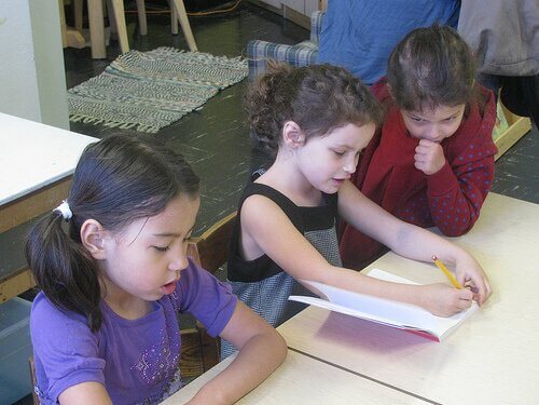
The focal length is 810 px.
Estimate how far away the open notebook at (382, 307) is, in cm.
134.9
